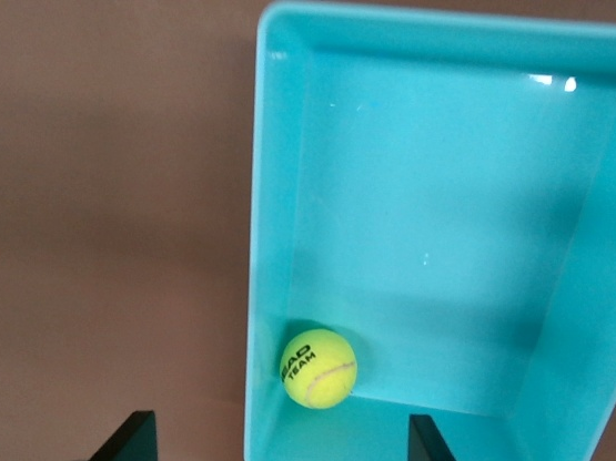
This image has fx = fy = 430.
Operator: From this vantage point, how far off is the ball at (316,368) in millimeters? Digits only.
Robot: 346
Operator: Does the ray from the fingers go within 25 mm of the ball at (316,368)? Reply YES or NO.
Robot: NO
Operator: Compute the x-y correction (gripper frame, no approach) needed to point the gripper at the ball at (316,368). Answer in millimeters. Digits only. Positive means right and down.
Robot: 14, 42
